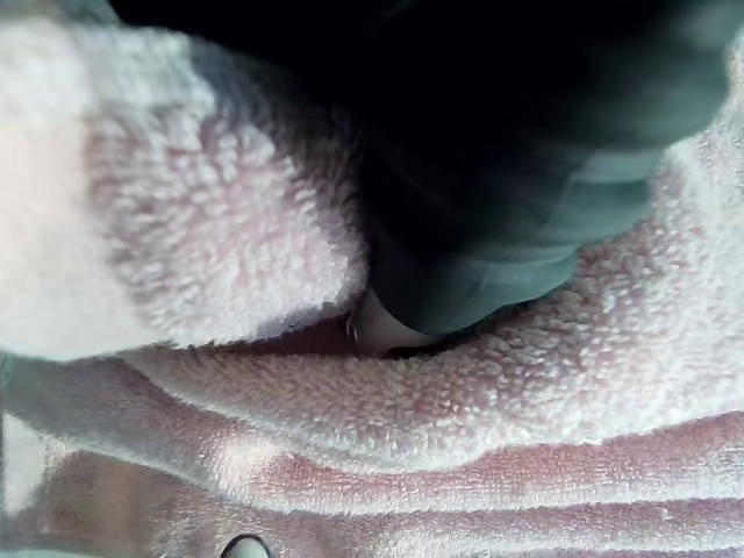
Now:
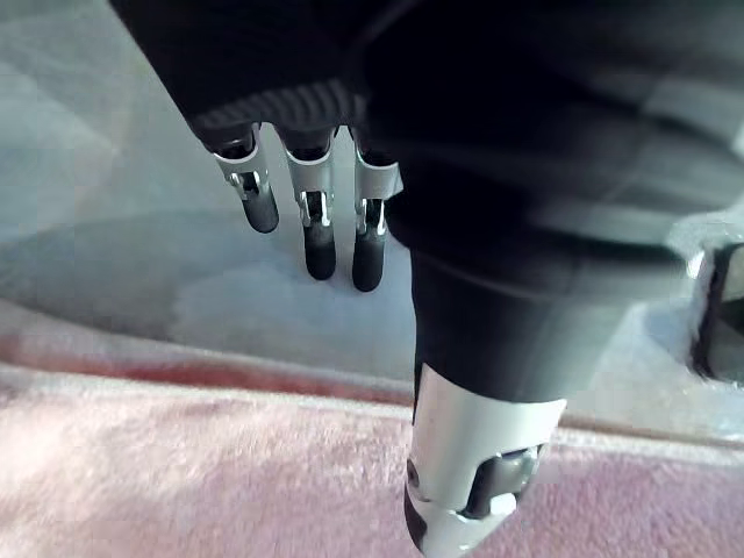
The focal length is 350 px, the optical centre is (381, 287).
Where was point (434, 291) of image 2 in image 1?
on the gripper
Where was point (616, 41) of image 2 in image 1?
on the gripper
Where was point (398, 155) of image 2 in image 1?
on the gripper
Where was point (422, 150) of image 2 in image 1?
on the gripper
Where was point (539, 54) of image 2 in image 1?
on the gripper
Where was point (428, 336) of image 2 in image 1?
on the gripper
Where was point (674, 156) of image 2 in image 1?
moved
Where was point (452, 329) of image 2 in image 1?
on the gripper
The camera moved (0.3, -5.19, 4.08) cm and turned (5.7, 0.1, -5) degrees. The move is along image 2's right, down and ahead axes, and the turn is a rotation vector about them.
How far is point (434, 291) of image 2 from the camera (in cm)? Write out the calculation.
Match in image 1: it moves with the camera, so can't triangulate
Estimated depth ≈ 6.0 cm
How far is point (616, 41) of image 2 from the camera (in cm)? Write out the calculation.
Match in image 1: it moves with the camera, so can't triangulate
Estimated depth ≈ 3.6 cm
